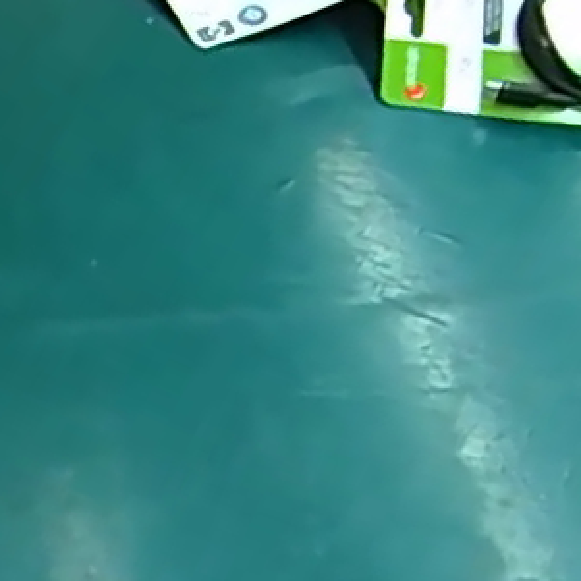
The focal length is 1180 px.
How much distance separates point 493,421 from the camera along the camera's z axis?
39.8cm

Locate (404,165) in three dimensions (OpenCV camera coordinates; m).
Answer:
(0.048, -0.054, 0.503)

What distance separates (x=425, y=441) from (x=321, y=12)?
0.862 feet

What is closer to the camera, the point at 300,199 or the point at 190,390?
the point at 190,390

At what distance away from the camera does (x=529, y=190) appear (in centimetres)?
50.9

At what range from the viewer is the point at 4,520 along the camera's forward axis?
13.45 inches

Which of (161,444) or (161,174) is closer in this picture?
(161,444)

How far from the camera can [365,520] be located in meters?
0.364

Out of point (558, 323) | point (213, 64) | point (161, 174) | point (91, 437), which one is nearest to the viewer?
point (91, 437)

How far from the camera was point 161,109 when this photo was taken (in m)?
0.515

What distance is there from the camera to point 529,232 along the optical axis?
0.480 meters

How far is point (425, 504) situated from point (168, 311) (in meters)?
0.113

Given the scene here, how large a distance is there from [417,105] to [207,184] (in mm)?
120

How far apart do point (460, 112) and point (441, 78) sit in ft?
0.060

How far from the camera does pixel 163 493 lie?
356 millimetres

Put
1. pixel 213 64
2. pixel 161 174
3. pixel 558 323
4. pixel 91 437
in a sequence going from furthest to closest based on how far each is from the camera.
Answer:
pixel 213 64 → pixel 161 174 → pixel 558 323 → pixel 91 437

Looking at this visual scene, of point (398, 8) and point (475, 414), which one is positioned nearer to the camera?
point (475, 414)

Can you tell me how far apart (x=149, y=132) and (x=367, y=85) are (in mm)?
107

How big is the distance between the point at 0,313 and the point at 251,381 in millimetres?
91

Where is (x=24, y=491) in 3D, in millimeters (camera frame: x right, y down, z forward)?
(-80, 60, 350)

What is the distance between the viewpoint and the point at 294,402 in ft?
1.289

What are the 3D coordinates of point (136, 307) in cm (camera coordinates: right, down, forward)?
(-5.4, 0.6, 41.3)

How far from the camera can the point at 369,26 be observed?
1.880 ft
